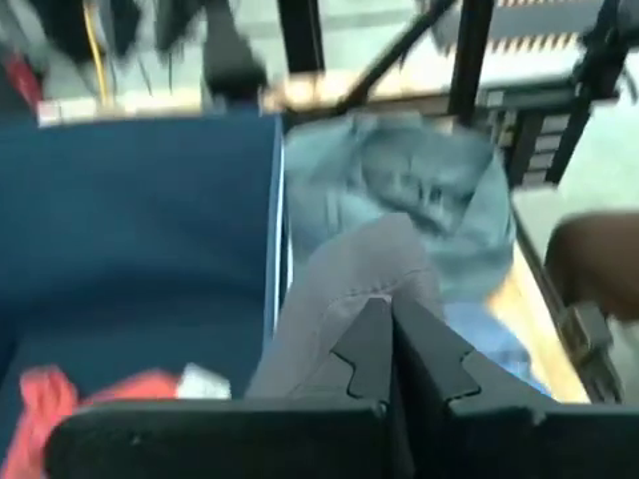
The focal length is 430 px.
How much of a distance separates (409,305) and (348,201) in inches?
17.86

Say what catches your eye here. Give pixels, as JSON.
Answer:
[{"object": "dark grey garment", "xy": [356, 288]}]

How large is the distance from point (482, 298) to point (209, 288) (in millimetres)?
312

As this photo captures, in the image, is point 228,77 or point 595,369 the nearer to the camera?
point 595,369

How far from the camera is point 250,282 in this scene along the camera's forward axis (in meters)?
0.491

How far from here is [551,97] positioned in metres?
0.707

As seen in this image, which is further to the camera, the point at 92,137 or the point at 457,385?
the point at 92,137

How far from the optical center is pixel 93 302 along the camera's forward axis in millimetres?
491

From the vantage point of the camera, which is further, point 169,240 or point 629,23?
point 629,23

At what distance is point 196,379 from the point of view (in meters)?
0.457

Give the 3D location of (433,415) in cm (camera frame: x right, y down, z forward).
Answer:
(1.8, 2.8, 6.8)

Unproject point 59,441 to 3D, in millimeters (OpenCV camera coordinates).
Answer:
(-21, 17, 37)

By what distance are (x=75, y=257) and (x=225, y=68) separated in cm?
33.2

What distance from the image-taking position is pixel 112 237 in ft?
1.448

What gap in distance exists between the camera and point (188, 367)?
0.487 m

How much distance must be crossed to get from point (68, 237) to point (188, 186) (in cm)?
13.5

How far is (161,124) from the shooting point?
1.229ft

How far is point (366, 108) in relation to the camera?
762 millimetres
